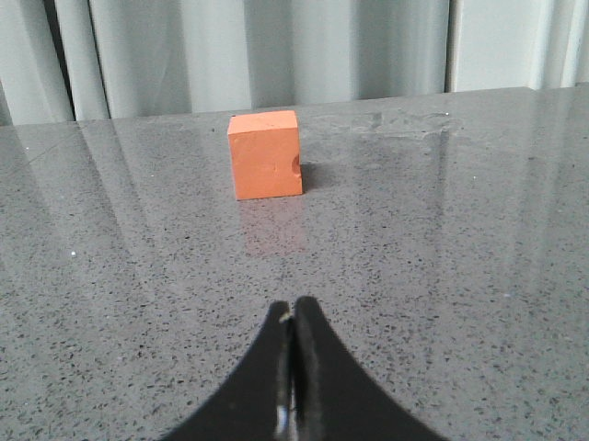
Input: Please check if the orange cube near (264, 146)'s width goes beyond 12 centimeters.
(1) No
(2) Yes
Output: 1
